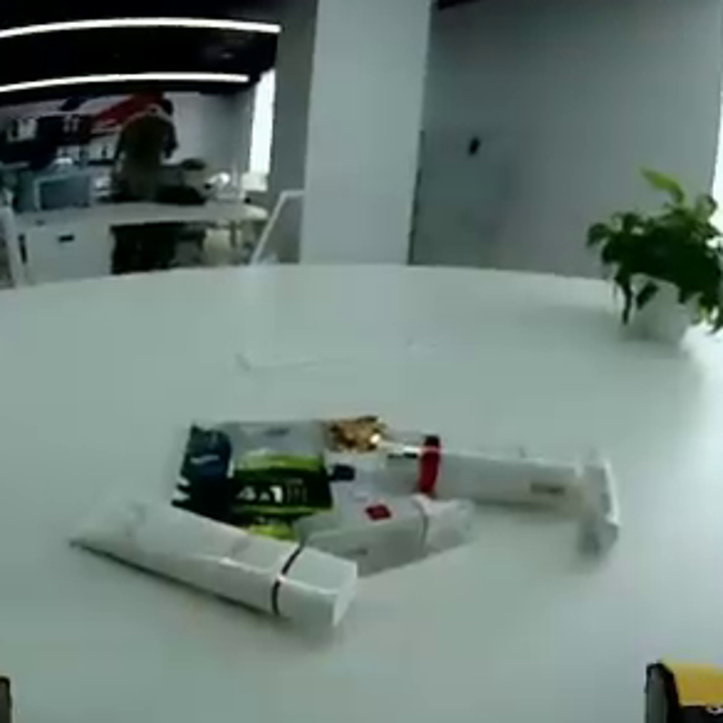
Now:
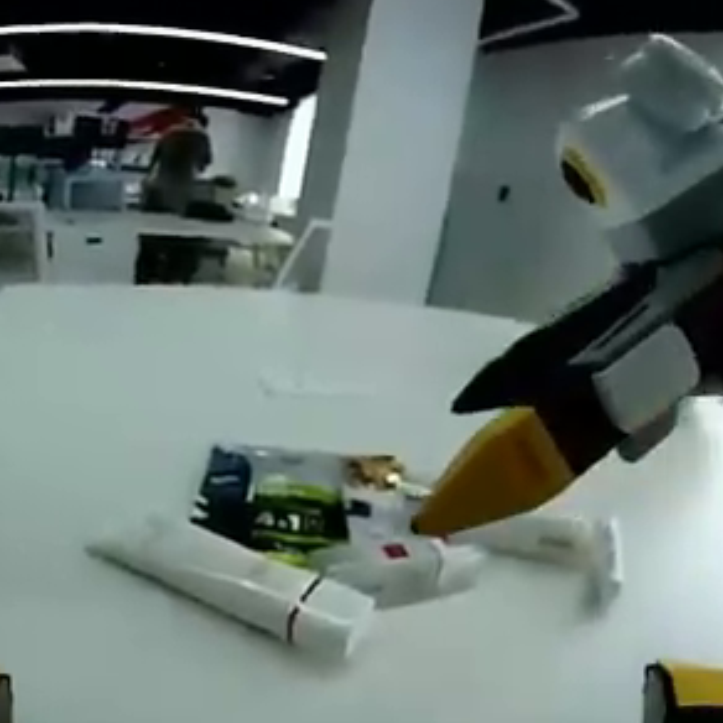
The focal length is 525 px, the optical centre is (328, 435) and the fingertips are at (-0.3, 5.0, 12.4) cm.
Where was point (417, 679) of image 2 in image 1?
[409, 642]
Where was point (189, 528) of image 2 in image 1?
[170, 511]
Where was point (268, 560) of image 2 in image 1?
[250, 536]
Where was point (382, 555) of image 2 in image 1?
[365, 518]
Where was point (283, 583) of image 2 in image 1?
[264, 557]
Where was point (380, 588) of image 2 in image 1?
[364, 551]
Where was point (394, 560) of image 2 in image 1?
[378, 522]
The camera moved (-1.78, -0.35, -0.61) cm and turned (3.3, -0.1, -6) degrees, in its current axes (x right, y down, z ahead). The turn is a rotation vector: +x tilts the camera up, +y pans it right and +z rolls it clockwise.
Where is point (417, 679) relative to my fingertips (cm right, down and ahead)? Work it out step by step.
In image 1: (409, 642)
Lens distortion: too large to triangulate
Estimated depth ~ 27.1 cm
Right of the camera ~ 5.0 cm
Down from the camera ~ 13.8 cm
From the fingertips = (right, down, depth) - fingertips = (5.0, 13.8, 27.1) - (-0.3, 5.0, 12.4) = (5.3, 8.8, 14.7) cm
If I closed now, would that point be between the fingertips? no
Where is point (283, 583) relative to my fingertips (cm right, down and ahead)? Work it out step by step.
In image 1: (264, 557)
Lens distortion: small
Corrected for the turn = (264, 557) rotated by (-3.3, 0.1, 6) degrees = (250, 582)
Shift in x = 250 - 283 = -33 px
Pixels from centre = 250 - 328 = -78 px
Depth = (focal length * move right - pixels from centre * move ahead) / shift = (525 * (-1.78) - (-78) * (-0.61)) / (-33) = (-934.5 - 47.58) / (-33) = -982.08 / (-33) = 29.8 cm
Right of the camera ~ -2.7 cm
Down from the camera ~ 8.7 cm
From the fingertips = (right, down, depth) - fingertips = (-2.7, 8.7, 29.8) - (-0.3, 5.0, 12.4) = (-2.4, 3.7, 17.4) cm
If I closed now, would that point be between the fingertips? no
